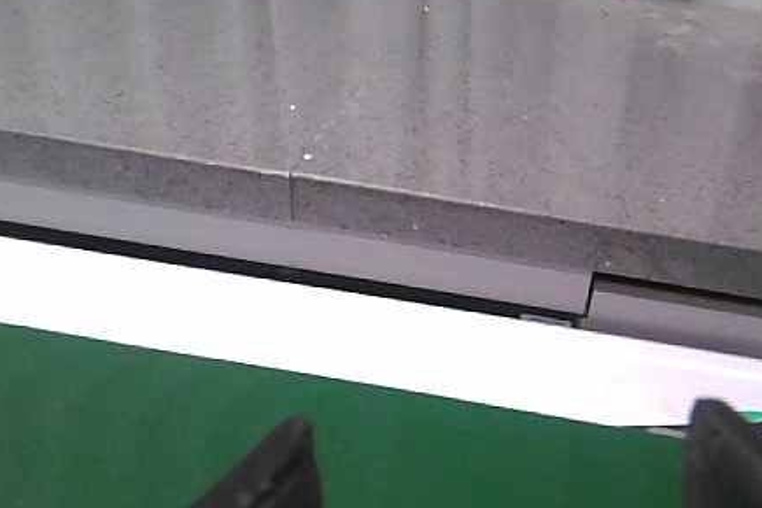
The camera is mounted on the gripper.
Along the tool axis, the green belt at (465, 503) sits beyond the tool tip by 0.23 m.
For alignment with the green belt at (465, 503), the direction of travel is left.
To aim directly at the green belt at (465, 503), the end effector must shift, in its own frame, down.
